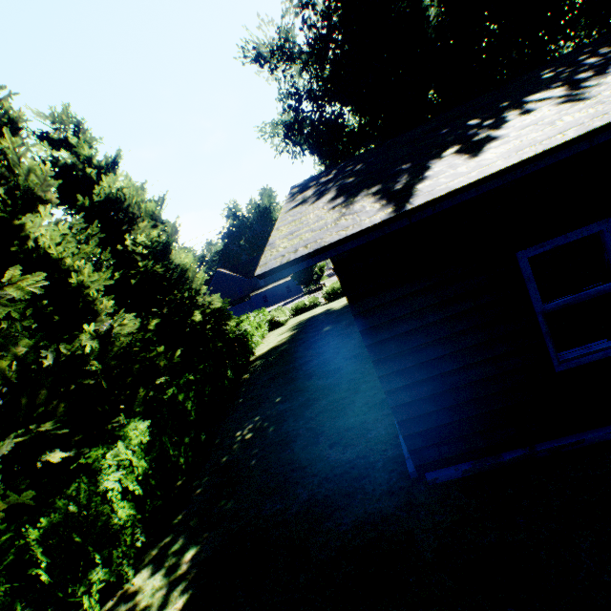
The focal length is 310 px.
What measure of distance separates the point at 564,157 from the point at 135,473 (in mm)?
8194

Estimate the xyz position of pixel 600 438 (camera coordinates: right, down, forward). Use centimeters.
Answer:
(365, 165, 379)

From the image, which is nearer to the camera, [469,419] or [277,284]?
[469,419]

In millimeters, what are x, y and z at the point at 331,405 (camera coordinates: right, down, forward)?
(686, 2607, 7984)

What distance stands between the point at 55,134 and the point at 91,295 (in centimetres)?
918

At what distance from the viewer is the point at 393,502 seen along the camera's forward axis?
4.29m

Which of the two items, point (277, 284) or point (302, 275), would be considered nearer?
point (302, 275)

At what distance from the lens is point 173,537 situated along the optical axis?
17.9 feet

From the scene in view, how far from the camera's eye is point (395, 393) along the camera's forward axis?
4.18 metres

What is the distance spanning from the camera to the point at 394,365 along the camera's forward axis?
4.12m

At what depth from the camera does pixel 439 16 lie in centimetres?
1748

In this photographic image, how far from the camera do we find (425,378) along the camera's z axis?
13.4 ft

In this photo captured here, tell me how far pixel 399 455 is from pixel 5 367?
6.18 meters

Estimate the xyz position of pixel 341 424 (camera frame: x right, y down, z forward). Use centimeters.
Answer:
(81, 267, 688)

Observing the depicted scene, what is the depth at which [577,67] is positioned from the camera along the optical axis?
500cm

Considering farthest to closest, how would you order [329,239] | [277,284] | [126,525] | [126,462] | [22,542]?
[277,284] → [126,462] → [126,525] → [22,542] → [329,239]

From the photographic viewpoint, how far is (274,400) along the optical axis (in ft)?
32.8

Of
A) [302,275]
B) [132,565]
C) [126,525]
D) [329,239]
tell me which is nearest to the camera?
[329,239]

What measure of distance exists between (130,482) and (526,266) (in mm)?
7264

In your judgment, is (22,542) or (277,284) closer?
(22,542)

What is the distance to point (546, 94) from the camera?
412 cm

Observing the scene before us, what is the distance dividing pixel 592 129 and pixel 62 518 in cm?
729

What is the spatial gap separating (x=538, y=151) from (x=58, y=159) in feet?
51.7
